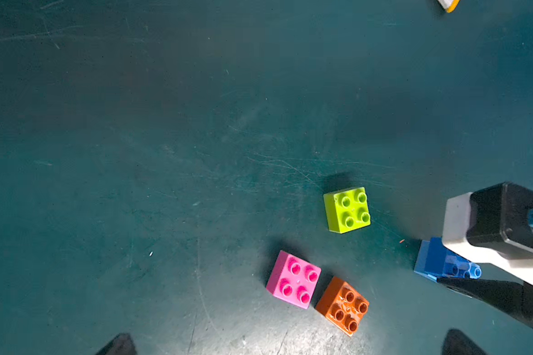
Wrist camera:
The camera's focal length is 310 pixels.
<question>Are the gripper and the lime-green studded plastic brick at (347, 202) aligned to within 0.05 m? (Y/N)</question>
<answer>N</answer>
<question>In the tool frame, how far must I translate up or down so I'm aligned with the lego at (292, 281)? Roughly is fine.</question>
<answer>Move the gripper 10 cm down.</answer>
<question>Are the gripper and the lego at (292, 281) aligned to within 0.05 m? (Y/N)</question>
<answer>N</answer>
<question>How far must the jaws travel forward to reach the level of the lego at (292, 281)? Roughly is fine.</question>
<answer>10 cm ahead.</answer>
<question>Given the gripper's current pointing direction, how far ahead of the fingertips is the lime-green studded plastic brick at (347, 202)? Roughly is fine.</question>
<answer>15 cm.</answer>
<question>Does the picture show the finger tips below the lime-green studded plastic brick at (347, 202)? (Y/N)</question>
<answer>Y.</answer>
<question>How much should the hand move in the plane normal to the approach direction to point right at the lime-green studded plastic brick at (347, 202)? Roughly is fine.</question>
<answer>Go 5 cm right and 6 cm down.</answer>
